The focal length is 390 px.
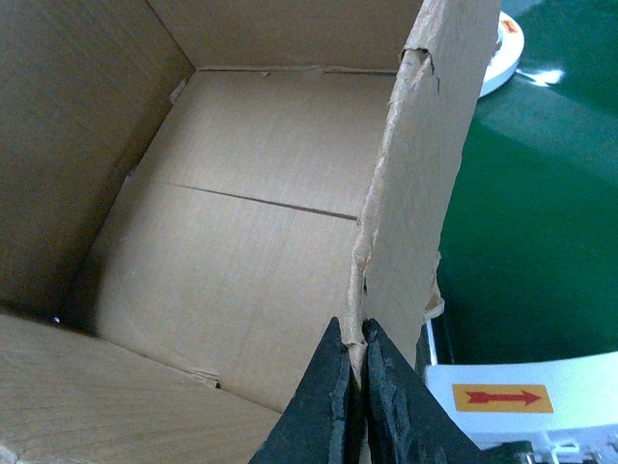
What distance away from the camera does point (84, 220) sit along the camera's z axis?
361mm

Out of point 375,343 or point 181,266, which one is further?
point 181,266

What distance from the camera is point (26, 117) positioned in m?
0.299

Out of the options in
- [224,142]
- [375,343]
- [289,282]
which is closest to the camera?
[375,343]

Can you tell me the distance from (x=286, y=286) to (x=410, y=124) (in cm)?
21.1

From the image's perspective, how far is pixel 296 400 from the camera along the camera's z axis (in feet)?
0.231

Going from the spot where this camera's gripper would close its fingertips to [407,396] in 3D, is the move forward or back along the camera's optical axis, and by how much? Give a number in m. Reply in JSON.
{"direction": "back", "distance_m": 0.029}

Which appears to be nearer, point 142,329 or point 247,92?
point 142,329

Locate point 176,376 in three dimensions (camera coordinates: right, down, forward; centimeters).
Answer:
(-9.9, 9.7, 27.5)

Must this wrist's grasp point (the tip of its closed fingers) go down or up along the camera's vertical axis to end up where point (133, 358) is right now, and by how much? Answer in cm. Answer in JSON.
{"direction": "down", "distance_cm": 6.5}

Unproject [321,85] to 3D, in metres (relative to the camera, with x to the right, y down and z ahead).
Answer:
(0.005, -0.143, 0.356)

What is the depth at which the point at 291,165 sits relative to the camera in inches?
13.13

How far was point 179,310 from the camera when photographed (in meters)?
0.313

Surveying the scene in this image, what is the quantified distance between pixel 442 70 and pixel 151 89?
1.164 feet

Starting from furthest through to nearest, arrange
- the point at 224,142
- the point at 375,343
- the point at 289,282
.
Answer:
the point at 224,142, the point at 289,282, the point at 375,343

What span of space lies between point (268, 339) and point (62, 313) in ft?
0.696

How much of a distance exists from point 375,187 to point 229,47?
34.4cm

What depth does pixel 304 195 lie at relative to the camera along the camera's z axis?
0.316m

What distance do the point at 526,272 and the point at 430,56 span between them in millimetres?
442

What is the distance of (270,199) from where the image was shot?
1.068 feet

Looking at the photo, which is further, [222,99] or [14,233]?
[222,99]

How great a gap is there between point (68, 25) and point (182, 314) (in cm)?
23.9

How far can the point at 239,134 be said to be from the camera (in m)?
0.363

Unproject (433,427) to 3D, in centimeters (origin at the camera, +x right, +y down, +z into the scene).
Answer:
(2.0, 3.2, 6.6)

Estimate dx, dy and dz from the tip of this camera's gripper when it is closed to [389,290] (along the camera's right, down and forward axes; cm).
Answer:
(1.1, -0.9, 0.5)

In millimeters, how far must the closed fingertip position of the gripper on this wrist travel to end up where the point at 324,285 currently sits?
181

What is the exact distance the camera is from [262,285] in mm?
299
